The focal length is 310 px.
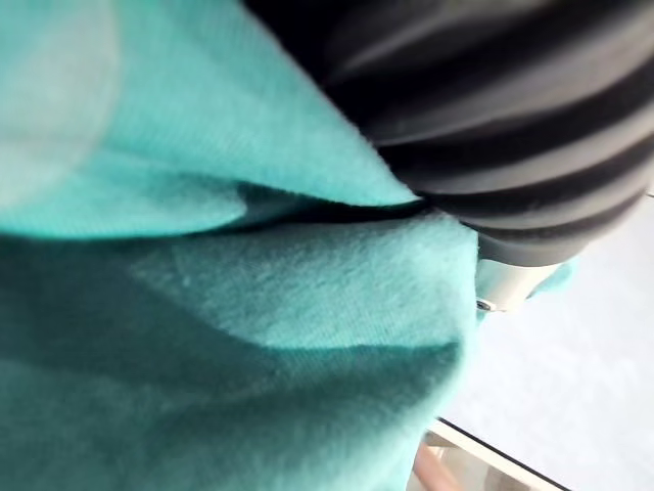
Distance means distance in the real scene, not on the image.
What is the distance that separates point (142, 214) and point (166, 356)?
0.098ft

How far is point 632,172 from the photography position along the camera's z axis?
2.38 inches

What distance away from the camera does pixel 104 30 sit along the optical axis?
4.2cm

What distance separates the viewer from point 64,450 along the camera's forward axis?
0.058m

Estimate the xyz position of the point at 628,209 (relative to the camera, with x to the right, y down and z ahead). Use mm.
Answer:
(68, -11, 71)

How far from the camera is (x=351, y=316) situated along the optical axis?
0.230 ft

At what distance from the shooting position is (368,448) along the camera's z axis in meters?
0.072

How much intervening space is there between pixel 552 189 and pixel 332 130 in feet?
0.149

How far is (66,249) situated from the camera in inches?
2.41

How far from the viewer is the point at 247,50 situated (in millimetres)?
51

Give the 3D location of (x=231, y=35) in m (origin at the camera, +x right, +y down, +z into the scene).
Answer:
(-0.016, -0.034, 0.048)

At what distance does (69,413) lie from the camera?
0.200 ft

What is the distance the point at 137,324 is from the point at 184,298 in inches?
0.42

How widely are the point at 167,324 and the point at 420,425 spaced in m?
0.063

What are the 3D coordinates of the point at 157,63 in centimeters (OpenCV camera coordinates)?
(-2.7, -3.0, 4.8)

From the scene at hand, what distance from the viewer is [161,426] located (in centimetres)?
6.5

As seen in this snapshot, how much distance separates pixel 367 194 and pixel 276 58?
31 mm
